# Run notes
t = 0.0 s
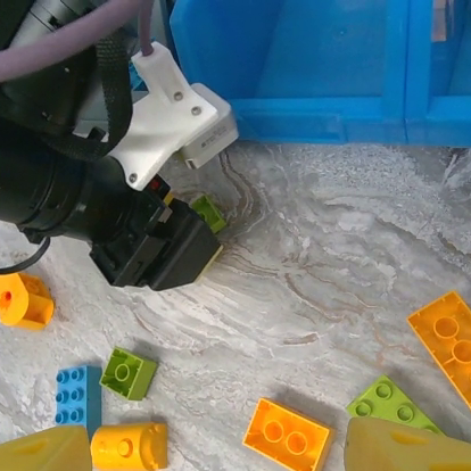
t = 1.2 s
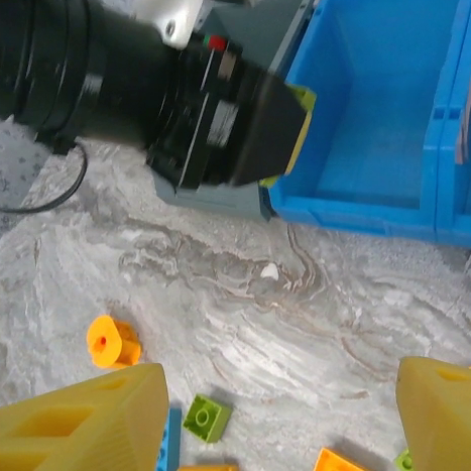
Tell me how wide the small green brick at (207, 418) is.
Probably around 3.7 centimetres.
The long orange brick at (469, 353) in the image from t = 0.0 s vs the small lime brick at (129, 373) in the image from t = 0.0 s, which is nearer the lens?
The closer one is the long orange brick.
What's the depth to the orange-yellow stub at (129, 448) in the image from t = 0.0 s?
Approximately 30.7 centimetres.
